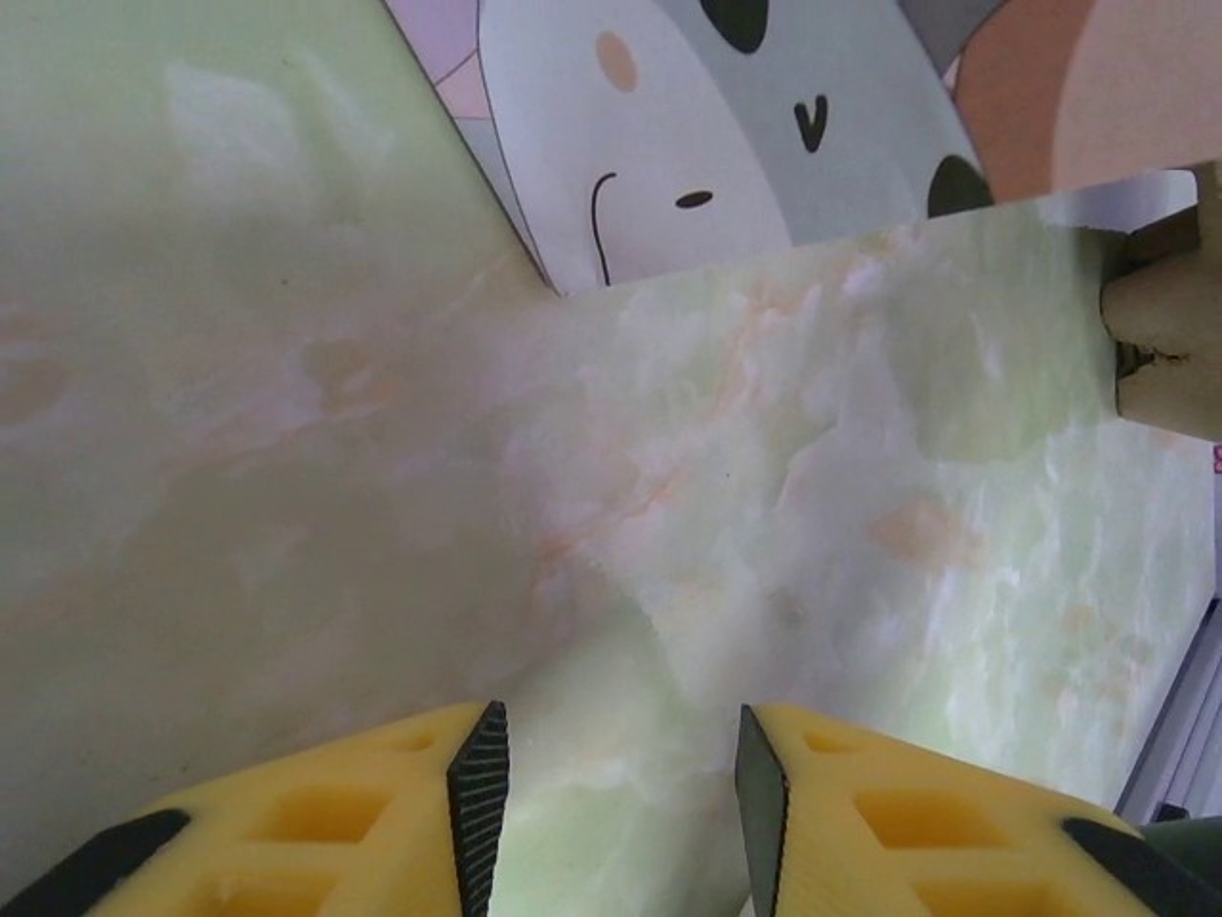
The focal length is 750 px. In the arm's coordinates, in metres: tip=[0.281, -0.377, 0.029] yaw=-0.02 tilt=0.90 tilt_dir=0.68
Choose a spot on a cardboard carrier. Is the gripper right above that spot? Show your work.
Cardboard carrier: at (1169, 306)
Where the gripper would land: (545, 669)
Offset right in the image ~ 0.256 m
Offset up in the image ~ 0.090 m
Image right, in the arm's axes = (cos(yaw), sin(yaw)) = (cos(-0.02), sin(-0.02)) = (1.000, -0.020)
Image up, in the arm's axes = (-sin(yaw), cos(yaw)) = (0.020, 1.000)
Move = offset right * image right + offset up * image up = 0.256 * (1.000, -0.020) + 0.090 * (0.020, 1.000) = (0.258, 0.085) m
Goal = tip + move = (0.281, -0.377) + (0.258, 0.085) = (0.539, -0.292) m
Length of the move = sqrt(0.258**2 + 0.085**2) = 0.272 m
Lined up (within 0.02 m)? 0.272 >= 0.02, so no
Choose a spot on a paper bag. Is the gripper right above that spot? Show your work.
Paper bag: at (726, 134)
Where the gripper would land: (545, 669)
Offset right in the image ~ -0.009 m, ignoring height (the point only appears right of the landing spot because of the viewpoint)
Offset up in the image ~ 0.061 m
Image right, in the arm's axes = (cos(yaw), sin(yaw)) = (cos(-0.02), sin(-0.02)) = (1.000, -0.020)
Image up, in the arm's axes = (-sin(yaw), cos(yaw)) = (0.020, 1.000)
Move = offset right * image right + offset up * image up = -0.009 * (1.000, -0.020) + 0.061 * (0.020, 1.000) = (-0.008, 0.061) m
Goal = tip + move = (0.281, -0.377) + (-0.008, 0.061) = (0.273, -0.316) m
Length of the move = sqrt((-0.008)**2 + 0.061**2) = 0.062 m
Lined up (within 0.02 m)? 0.062 >= 0.02, so no
